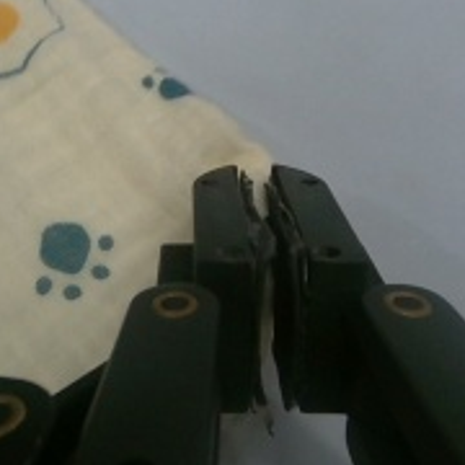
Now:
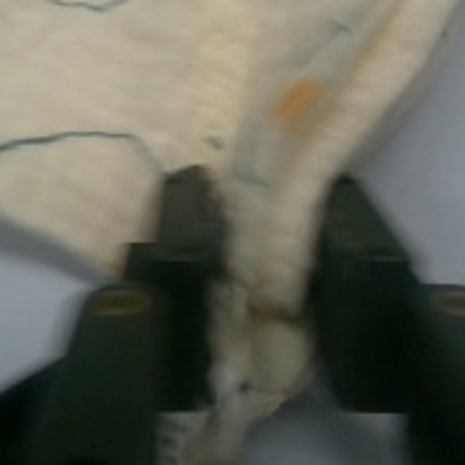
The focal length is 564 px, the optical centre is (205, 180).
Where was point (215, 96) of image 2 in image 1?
hidden
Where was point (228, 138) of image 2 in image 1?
hidden
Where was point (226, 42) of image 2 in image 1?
hidden
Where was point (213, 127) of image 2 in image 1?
hidden
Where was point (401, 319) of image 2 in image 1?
on the gripper
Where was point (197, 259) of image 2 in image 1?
on the gripper
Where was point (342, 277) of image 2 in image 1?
on the gripper
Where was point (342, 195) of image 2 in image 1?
on the gripper
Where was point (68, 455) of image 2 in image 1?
on the gripper
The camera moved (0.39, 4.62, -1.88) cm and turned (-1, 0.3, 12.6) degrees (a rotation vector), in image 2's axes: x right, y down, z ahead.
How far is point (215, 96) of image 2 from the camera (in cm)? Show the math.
Match in image 1: hidden, so can't triangulate
Depth ≈ 12.3 cm
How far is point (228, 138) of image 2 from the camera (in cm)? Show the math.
Match in image 1: hidden, so can't triangulate
Depth ≈ 11.6 cm
